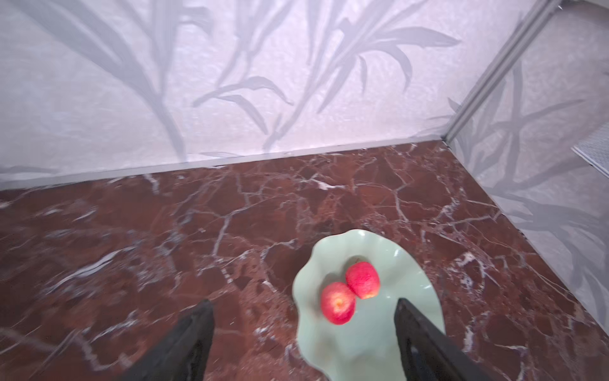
Q: how far is the fruit bowl at (354, 351) off the gripper line vertically in the hand cam
(Unit: cm) Answer in a sentence.
A: In the gripper frame, the vertical correction needed to align with the fruit bowl at (354, 351) is 27.1 centimeters down.
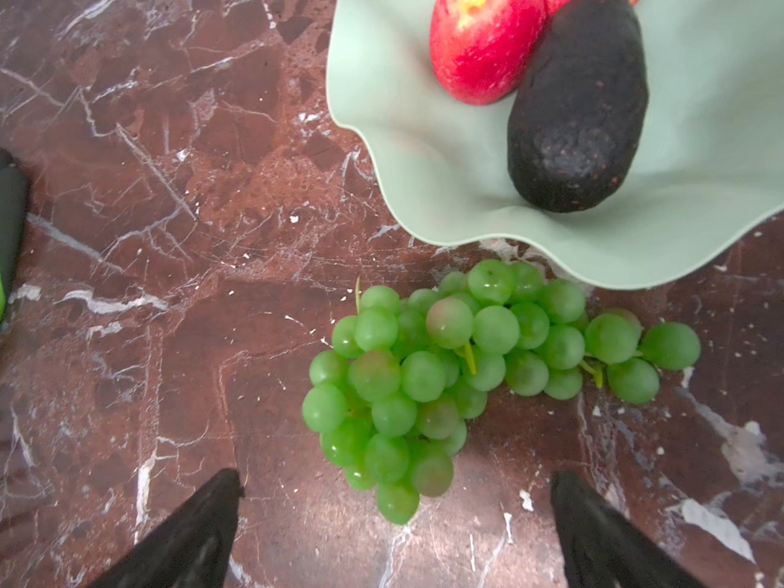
Q: how far is the avocado at (577, 113) off the gripper line vertically in the hand cam
(Unit: cm) Answer in a sentence.
A: In the gripper frame, the vertical correction needed to align with the avocado at (577, 113) is 8.9 centimeters up.
